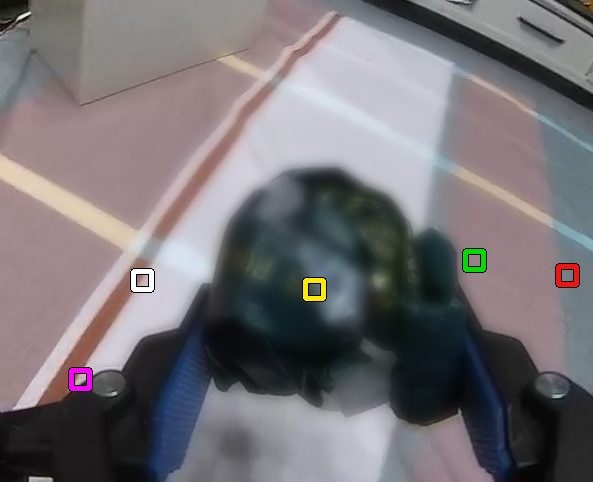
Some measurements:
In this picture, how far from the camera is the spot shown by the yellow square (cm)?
9.4 cm
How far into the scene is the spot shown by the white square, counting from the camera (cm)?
23.5 cm
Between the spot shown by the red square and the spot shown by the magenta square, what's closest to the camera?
the spot shown by the magenta square
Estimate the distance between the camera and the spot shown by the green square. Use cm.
31.9 cm
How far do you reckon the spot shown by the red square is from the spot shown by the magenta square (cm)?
34.7 cm
